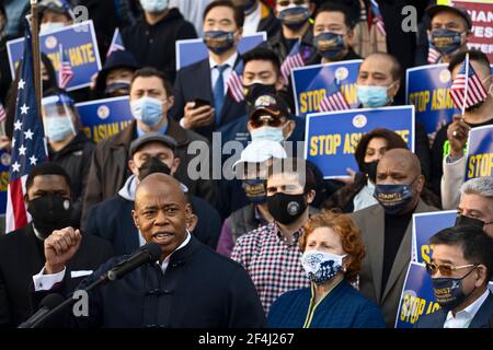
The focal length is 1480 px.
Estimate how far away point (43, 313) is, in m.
7.33
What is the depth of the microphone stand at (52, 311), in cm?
730.1
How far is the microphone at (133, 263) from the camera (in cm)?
761.1
